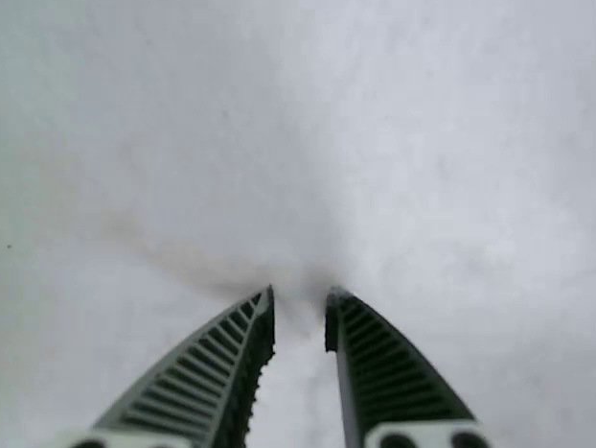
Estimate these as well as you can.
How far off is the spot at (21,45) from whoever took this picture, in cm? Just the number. 10.8
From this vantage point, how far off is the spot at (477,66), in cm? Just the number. 11.1
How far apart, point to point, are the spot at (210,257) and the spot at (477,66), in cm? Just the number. 8.9
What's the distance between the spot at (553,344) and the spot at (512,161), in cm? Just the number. 6.1
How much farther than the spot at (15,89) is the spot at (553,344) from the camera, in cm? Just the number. 2.5
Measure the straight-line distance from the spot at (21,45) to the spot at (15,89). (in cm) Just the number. 1.1
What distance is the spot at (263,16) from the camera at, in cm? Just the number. 10.5
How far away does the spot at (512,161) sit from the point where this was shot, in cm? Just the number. 11.9
